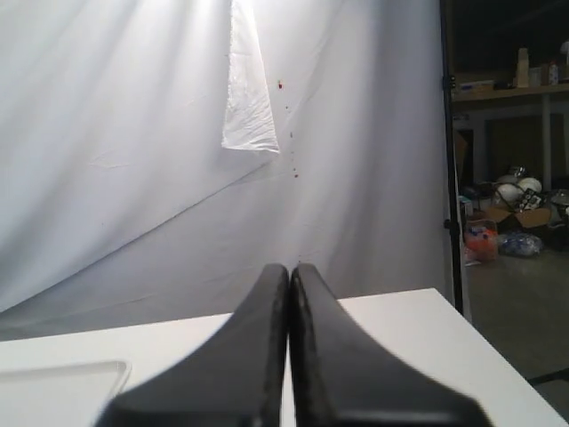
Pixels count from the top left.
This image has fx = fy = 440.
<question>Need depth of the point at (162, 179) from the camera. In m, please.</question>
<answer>1.22</answer>
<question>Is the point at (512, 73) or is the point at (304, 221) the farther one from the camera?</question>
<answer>point at (512, 73)</answer>
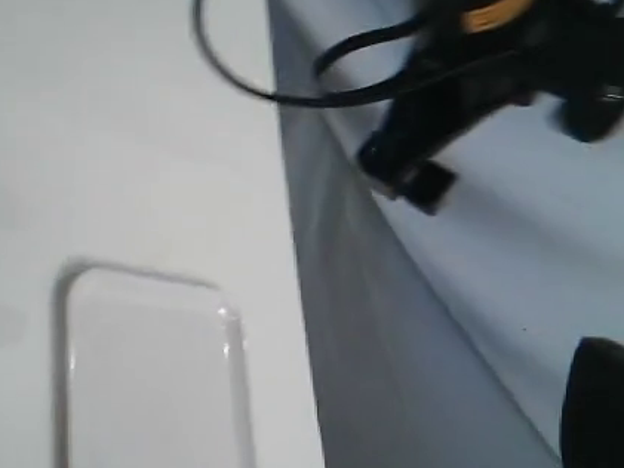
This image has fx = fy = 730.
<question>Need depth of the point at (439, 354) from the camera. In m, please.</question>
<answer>1.24</answer>
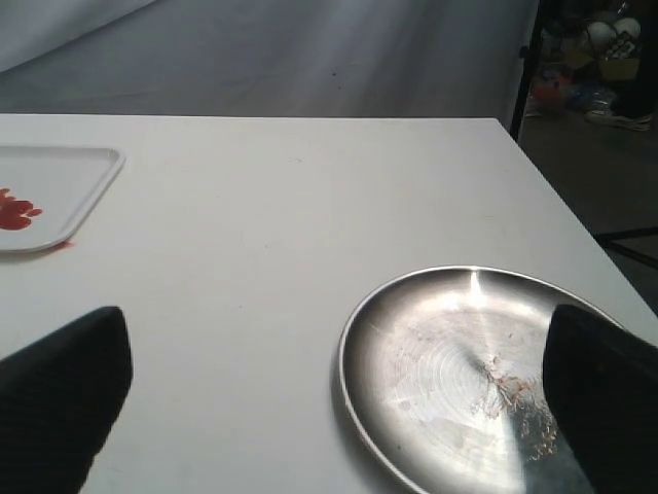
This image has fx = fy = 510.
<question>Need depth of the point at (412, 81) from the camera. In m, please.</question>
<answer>1.30</answer>
